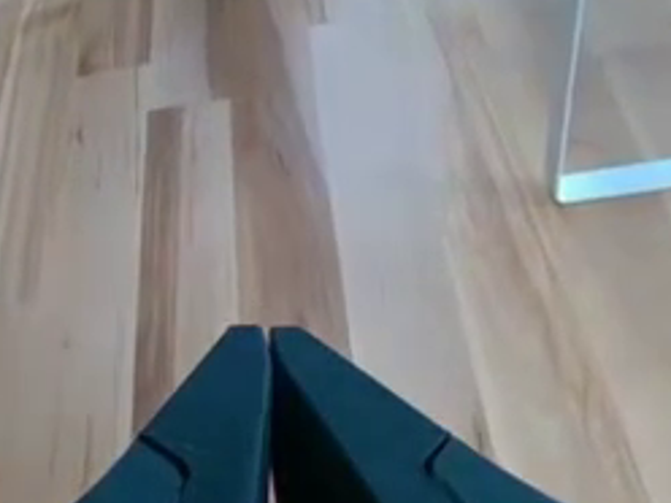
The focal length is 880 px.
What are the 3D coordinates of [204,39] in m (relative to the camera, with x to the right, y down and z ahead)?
(-0.075, -0.120, 0.486)

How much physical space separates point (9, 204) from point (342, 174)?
16.6cm

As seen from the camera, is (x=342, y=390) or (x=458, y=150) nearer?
(x=342, y=390)

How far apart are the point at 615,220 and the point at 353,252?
0.350 feet

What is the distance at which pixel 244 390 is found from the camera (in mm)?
85

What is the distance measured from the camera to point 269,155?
424 millimetres

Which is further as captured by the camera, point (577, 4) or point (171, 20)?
point (171, 20)

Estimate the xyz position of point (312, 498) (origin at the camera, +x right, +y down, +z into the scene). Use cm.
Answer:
(-0.2, 2.3, 8.3)

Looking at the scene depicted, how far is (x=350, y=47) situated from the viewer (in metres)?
0.466

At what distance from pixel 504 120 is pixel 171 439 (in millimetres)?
368

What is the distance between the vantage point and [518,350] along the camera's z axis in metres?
0.346

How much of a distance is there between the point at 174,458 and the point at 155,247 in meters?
0.332

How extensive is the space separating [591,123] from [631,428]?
0.151m

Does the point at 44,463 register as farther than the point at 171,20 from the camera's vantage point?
No

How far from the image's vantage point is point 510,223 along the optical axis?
1.260ft

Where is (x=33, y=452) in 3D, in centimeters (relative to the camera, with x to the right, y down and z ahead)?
(-11.8, 7.9, 33.3)

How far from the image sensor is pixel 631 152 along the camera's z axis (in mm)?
402

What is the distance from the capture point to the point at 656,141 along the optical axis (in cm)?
40.4

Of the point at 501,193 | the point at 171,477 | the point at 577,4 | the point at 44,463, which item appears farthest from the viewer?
the point at 501,193

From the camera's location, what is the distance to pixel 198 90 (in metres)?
0.458

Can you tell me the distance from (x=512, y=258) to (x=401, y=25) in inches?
6.41

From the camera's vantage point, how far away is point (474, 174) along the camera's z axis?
40.3cm

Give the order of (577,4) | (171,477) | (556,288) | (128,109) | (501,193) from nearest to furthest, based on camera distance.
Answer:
(171,477) → (577,4) → (556,288) → (501,193) → (128,109)
